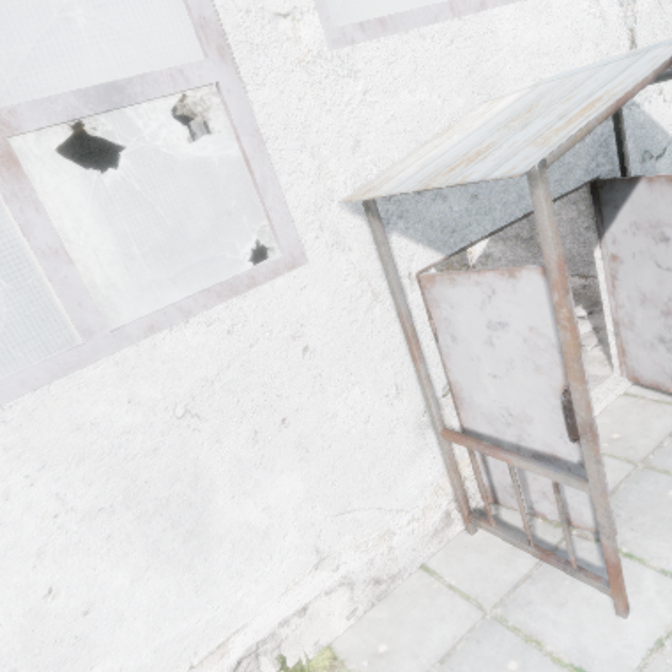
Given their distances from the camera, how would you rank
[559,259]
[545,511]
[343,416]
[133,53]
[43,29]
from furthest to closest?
[133,53] > [43,29] > [545,511] > [343,416] > [559,259]

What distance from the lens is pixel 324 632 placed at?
4190 mm

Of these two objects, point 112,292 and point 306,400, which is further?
point 112,292

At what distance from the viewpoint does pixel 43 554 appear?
10.4ft

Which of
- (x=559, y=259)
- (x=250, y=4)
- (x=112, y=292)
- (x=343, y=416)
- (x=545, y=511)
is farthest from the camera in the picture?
(x=112, y=292)

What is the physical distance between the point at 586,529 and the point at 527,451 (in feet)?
2.72

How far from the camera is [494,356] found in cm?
410

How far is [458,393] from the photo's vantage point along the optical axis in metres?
4.55

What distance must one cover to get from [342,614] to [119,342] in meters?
2.65

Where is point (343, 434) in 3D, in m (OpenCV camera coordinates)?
(0.07, 0.73, 4.09)

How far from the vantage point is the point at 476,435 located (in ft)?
15.2

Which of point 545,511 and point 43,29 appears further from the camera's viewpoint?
point 43,29

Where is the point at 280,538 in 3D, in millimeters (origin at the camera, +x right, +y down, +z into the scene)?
(-375, 1423, 3911)

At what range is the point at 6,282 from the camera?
10.0 m

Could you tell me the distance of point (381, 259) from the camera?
158 inches

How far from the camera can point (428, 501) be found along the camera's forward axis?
4600 mm

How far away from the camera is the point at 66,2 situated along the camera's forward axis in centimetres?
1103

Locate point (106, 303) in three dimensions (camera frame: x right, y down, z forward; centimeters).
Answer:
(-420, -56, 1087)

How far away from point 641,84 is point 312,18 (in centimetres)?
199

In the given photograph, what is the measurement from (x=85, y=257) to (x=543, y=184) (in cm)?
967

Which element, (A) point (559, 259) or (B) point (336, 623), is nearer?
(A) point (559, 259)

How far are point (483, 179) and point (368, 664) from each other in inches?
133

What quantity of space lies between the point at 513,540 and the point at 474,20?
3.96 m
